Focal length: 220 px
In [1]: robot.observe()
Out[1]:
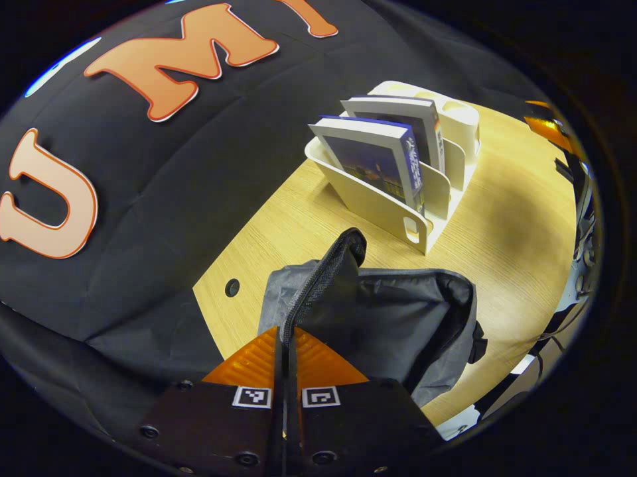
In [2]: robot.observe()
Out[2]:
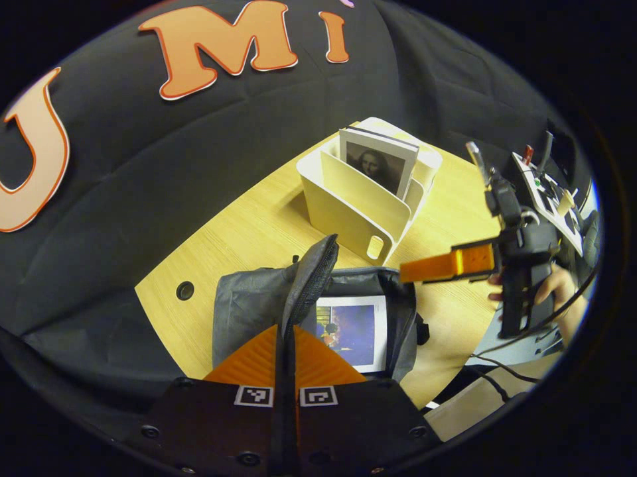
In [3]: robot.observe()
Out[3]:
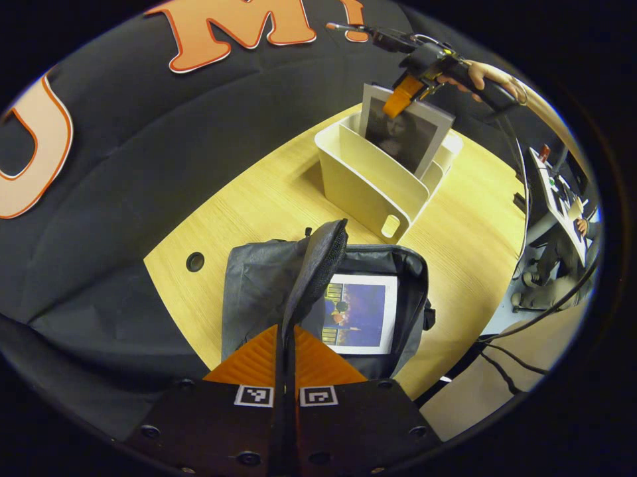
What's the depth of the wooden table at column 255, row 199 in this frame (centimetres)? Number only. 53.3
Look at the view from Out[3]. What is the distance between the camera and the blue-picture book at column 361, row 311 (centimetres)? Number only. 36.9
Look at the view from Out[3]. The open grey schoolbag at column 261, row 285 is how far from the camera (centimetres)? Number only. 41.6
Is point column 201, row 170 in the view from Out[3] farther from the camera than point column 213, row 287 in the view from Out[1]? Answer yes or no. no
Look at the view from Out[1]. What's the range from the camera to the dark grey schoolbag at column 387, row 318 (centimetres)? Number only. 32.4
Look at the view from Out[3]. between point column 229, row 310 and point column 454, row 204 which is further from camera point column 454, row 204
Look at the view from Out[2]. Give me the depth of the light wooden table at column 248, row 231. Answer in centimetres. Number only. 53.9
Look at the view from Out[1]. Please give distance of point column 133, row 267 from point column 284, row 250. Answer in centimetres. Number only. 42.4
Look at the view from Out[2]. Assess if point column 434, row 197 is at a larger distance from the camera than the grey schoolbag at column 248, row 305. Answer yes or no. yes
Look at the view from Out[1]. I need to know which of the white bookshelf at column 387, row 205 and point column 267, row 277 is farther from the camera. point column 267, row 277
